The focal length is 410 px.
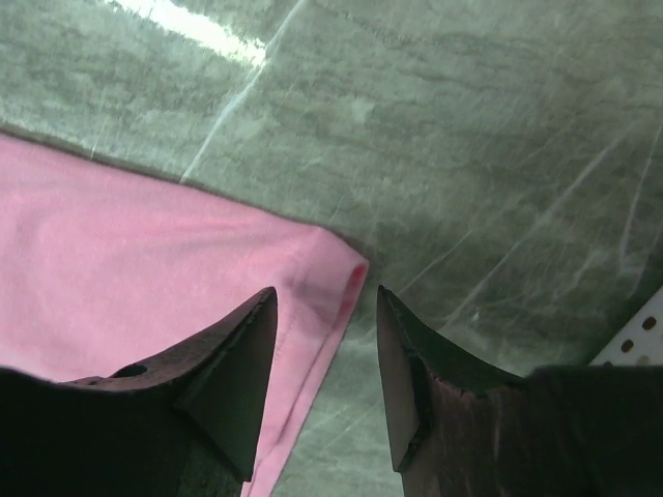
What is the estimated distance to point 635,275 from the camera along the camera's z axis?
15.7 cm

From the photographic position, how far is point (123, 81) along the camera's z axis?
5.48 inches

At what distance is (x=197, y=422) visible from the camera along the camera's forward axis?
69mm

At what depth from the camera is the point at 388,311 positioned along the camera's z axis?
11.9cm

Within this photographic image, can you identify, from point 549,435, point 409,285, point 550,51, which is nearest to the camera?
point 549,435

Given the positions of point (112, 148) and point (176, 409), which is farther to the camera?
point (112, 148)

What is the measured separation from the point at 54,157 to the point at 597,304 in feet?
0.712

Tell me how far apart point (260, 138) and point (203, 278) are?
2.43 inches

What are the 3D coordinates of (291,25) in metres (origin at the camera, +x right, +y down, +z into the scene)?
(-0.016, -0.071, 0.131)

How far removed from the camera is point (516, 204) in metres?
0.149

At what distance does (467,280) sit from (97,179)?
5.78 inches

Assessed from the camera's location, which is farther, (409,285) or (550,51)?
(409,285)

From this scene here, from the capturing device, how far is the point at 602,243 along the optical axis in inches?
6.01

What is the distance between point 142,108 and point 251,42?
4.5cm

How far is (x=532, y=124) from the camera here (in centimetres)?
13.8

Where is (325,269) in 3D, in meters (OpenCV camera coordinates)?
(-0.006, 0.009, 0.162)

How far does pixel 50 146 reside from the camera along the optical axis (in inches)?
5.85
